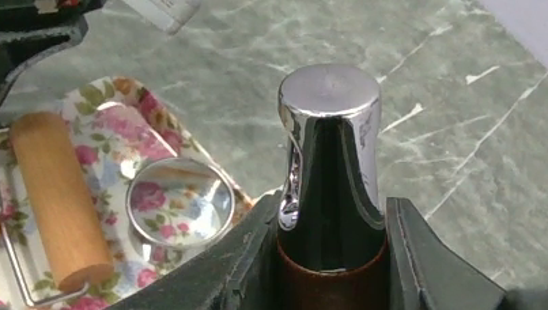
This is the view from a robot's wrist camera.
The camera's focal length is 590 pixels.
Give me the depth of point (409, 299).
8.4 centimeters
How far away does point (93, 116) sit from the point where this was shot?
41.5 centimeters
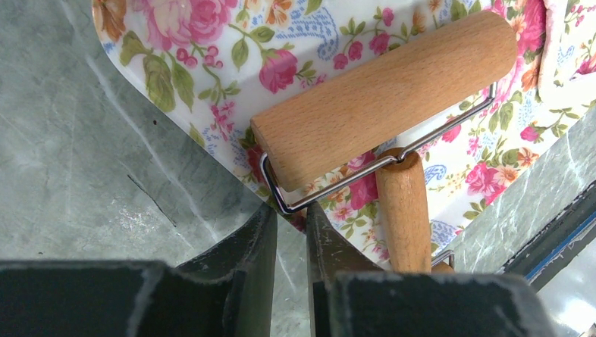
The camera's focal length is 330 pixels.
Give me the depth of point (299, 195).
14.2 centimeters
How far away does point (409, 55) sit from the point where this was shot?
11.7 centimeters
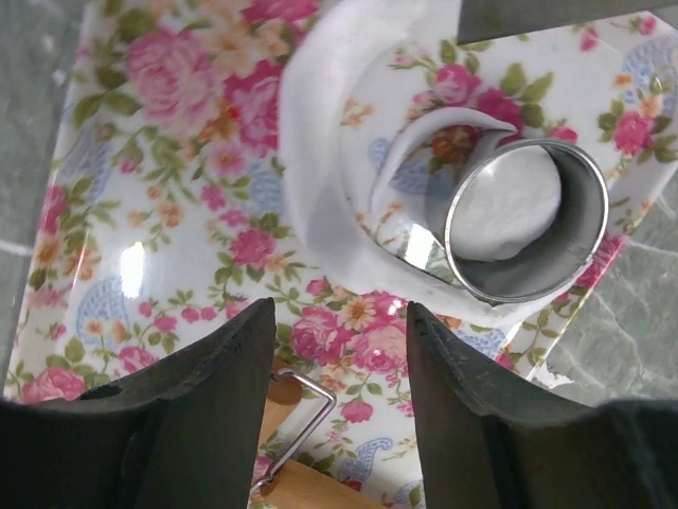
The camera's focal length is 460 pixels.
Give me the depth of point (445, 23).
16.1 centimeters
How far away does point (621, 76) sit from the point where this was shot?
17.3 centimeters
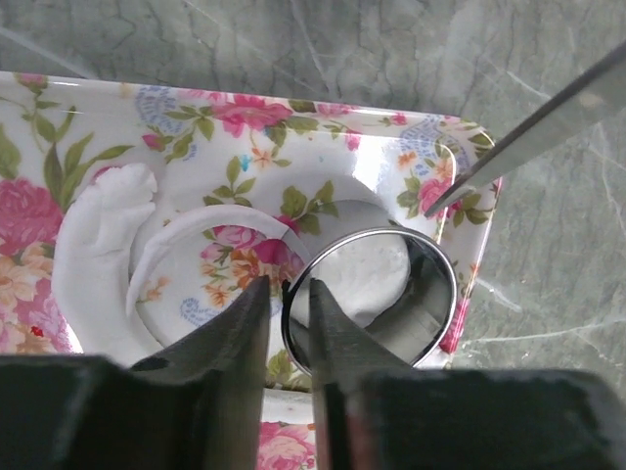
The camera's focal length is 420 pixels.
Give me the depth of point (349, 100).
14.8 centimeters
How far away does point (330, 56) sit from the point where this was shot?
14.1 centimeters
